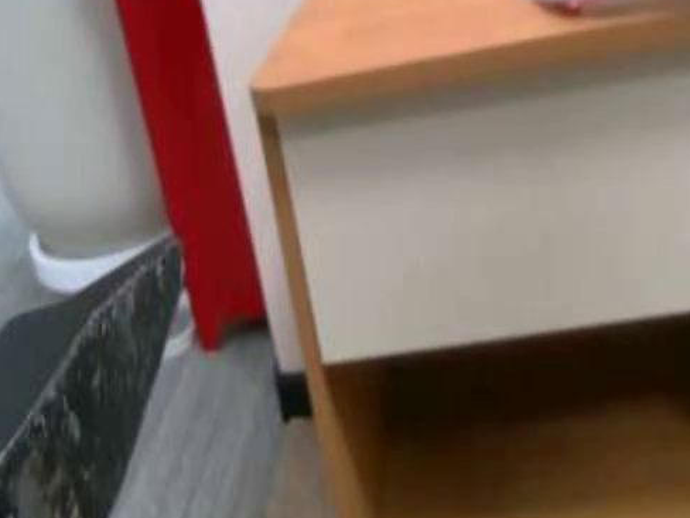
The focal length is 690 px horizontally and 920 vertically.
Quick one: depth of the surface at column 560, row 207 in inches? A rough figure will do. Answer: 17
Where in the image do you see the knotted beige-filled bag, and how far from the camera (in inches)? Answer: No knotted beige-filled bag in view
